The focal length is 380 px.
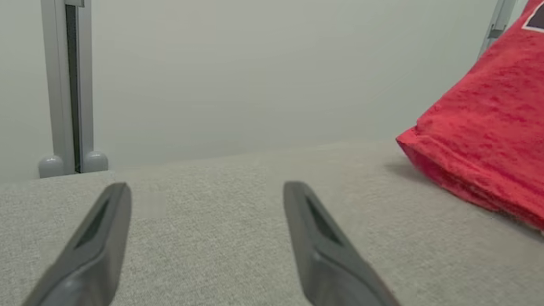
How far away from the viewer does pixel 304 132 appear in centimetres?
84.1

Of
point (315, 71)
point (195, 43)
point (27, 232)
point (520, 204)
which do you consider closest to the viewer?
point (27, 232)

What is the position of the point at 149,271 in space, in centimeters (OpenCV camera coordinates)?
(-6.4, 6.3, 19.3)

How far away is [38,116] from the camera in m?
0.537

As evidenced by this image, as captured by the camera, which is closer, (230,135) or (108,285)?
(108,285)

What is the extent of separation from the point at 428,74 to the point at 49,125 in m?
0.828

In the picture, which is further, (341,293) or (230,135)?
(230,135)

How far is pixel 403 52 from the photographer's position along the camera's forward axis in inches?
35.08

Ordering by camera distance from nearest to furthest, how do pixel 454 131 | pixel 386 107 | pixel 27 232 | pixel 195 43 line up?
pixel 27 232 < pixel 454 131 < pixel 195 43 < pixel 386 107

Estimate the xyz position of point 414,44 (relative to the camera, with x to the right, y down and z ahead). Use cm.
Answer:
(31.2, -23.9, 89.8)

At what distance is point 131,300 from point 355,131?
2.621ft

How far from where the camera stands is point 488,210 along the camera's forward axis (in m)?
0.341

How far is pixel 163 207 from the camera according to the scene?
257mm

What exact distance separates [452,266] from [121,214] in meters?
0.226

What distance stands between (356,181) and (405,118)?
2.259ft

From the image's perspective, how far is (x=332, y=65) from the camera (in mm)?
807

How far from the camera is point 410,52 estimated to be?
903 mm

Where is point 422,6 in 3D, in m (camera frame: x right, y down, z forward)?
(0.316, -0.309, 0.863)

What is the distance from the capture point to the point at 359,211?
0.981 feet

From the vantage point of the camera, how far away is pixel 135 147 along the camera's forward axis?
0.654m

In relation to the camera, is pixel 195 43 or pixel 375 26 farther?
pixel 375 26

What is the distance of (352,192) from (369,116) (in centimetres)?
62.4

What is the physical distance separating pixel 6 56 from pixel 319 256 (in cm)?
57.4
